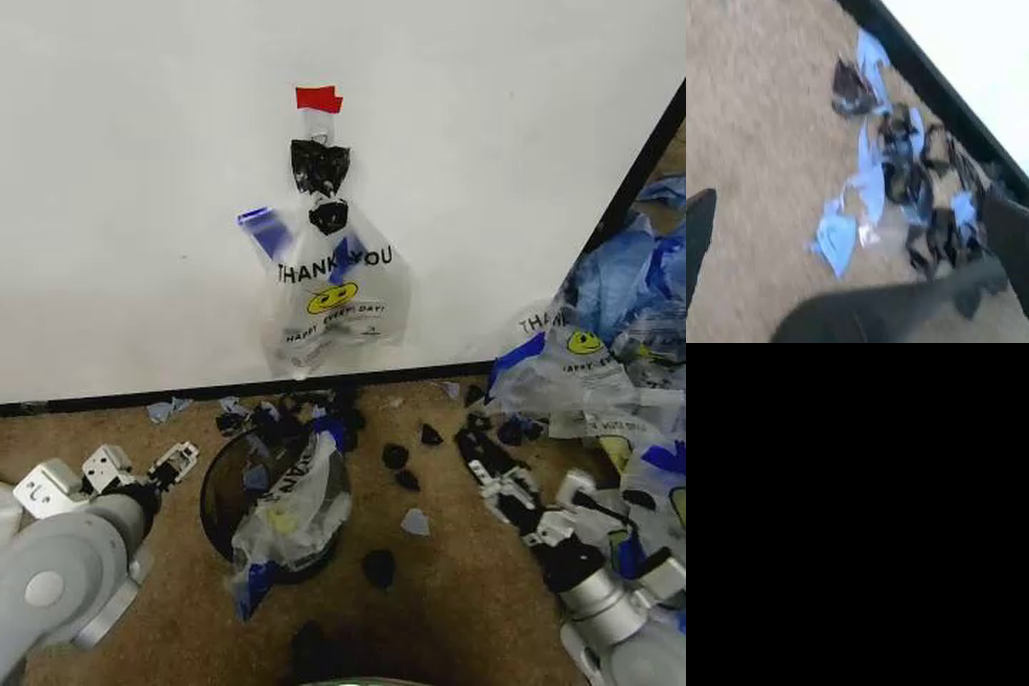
further back: the point at (968, 148) or the point at (756, 278):
point at (968, 148)
distance camera to the point at (928, 106) (inches):
20.7
farther from lens, the point at (879, 140) or the point at (689, 100):
point at (879, 140)
measured distance the point at (879, 140) to the point at (968, 148) (inches):
6.2
the point at (755, 34) depth (from camera) (inches):
16.7
